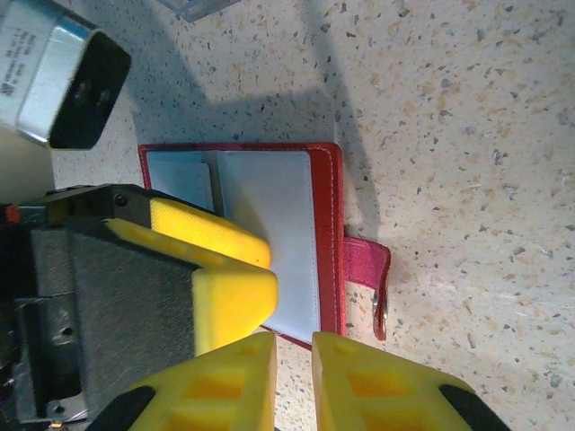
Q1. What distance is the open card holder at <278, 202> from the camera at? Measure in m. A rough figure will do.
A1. Roughly 0.17 m

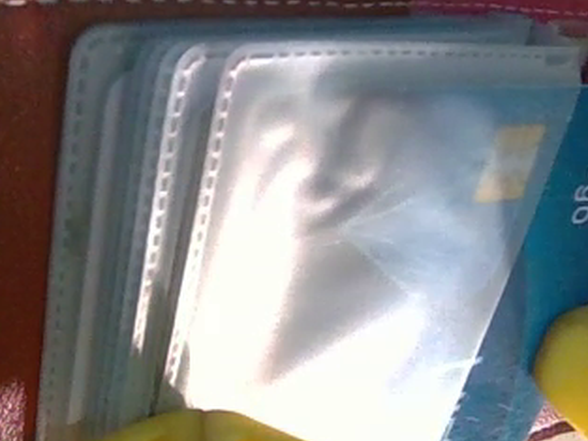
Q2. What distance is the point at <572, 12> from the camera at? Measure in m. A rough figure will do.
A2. Roughly 0.11 m

